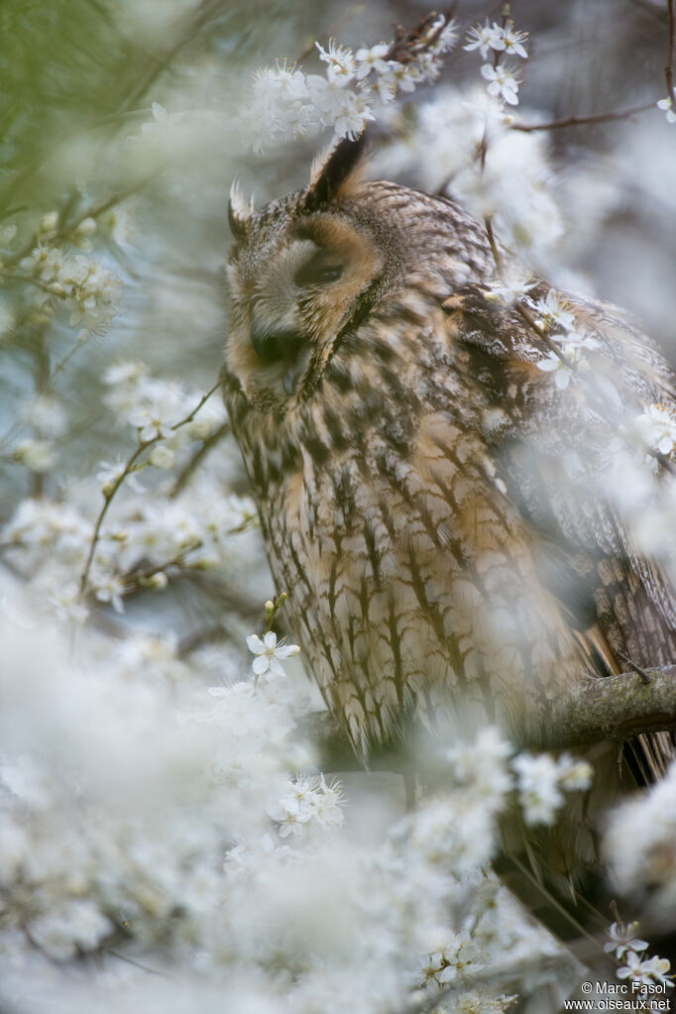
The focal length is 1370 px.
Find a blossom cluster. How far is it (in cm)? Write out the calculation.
Position in the image: (344, 86)
Edges: (246, 125), (455, 38)
Size in the image = sqrt((455 - 246)^2 + (125 - 38)^2) = 226 px
True size ≈ 8.0 cm
Distance = focal length * true size / size in the image = 1370 * 8.0 / 226 = 48.5 cm
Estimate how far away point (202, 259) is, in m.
0.551
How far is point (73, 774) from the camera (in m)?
0.473
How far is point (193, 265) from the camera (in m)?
0.549
